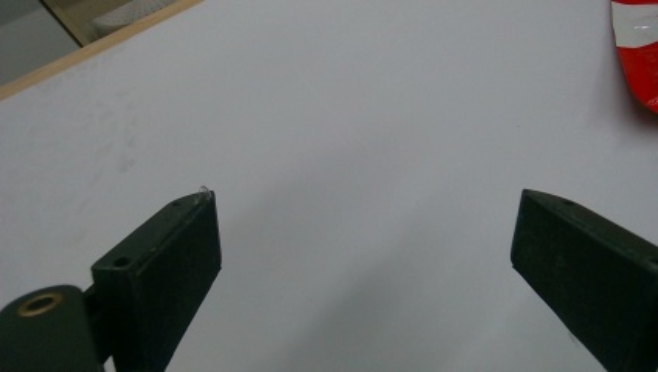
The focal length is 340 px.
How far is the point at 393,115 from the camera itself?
211mm

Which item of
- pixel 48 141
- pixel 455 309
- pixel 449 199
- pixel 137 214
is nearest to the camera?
pixel 455 309

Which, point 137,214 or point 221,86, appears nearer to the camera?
point 137,214

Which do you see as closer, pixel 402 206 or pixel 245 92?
pixel 402 206

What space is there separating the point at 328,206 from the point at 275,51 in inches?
6.38

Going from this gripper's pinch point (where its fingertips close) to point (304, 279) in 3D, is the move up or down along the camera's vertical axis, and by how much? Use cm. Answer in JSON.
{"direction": "down", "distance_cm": 3.7}

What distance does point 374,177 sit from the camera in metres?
0.187

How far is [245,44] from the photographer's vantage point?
0.293 m

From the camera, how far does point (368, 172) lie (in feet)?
0.623

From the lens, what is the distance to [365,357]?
13.7cm

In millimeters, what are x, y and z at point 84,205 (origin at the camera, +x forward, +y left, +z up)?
(217, 159, -13)

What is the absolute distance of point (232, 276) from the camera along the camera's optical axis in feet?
0.555

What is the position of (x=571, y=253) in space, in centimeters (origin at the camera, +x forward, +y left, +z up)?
(7.5, -5.4, -1.5)

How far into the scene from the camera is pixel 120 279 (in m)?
0.060

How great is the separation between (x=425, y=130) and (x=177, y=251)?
0.162 meters

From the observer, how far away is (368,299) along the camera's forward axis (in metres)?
0.150

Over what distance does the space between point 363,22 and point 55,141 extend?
0.871 ft

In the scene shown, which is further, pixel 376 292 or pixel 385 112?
pixel 385 112

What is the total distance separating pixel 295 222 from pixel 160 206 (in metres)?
0.088

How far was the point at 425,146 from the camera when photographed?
193mm

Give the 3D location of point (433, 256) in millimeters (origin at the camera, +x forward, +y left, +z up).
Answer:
(156, -48, -33)

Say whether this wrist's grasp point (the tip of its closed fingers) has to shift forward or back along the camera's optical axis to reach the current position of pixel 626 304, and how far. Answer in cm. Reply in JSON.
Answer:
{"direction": "back", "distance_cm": 5.1}

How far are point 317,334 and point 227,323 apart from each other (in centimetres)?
4.3

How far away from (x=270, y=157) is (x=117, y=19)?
5.796ft

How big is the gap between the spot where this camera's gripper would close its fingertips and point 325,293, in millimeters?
60

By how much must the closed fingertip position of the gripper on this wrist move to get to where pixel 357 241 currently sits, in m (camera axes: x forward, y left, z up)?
(0.054, -0.004, -0.020)

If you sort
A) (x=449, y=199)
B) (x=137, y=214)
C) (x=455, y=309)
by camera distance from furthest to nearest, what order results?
1. (x=137, y=214)
2. (x=449, y=199)
3. (x=455, y=309)
